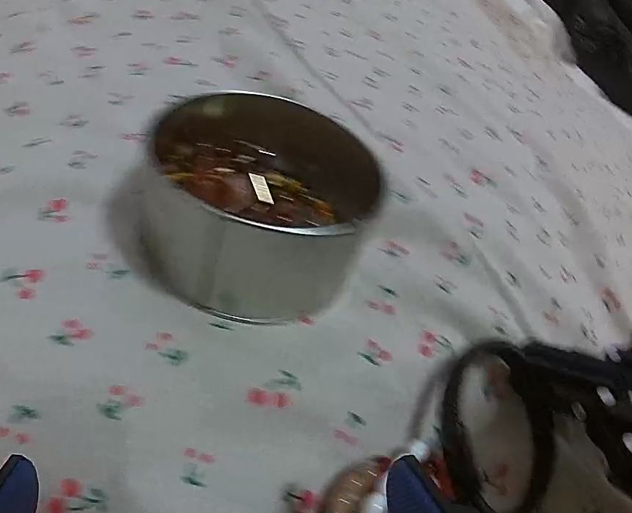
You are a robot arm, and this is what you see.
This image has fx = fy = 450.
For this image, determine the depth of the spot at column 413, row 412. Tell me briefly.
Roughly 17.3 cm from the viewpoint.

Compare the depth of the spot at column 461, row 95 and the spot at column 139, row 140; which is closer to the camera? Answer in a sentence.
The spot at column 139, row 140 is nearer.

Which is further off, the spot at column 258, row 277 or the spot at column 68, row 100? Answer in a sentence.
The spot at column 68, row 100 lies farther out.

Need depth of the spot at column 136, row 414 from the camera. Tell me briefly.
12.9 cm, roughly.

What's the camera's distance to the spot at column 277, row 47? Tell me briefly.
Somewhere near 31.7 cm.

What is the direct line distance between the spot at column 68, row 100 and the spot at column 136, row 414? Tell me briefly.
Around 18.4 cm.

